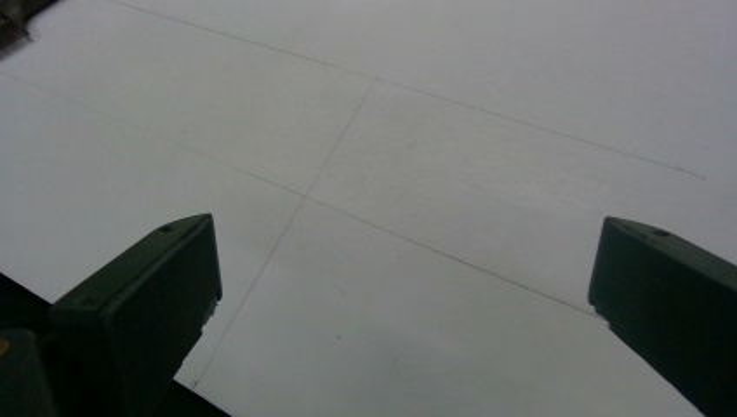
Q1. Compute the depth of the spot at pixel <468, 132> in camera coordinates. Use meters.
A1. 0.219 meters

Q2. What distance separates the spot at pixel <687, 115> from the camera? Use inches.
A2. 8.3 inches

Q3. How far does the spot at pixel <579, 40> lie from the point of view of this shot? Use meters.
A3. 0.241 meters

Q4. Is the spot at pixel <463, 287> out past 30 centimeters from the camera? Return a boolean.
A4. false

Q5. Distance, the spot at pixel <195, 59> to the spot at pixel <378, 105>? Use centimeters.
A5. 13.7 centimeters

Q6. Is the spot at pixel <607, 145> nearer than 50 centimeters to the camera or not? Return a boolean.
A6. true

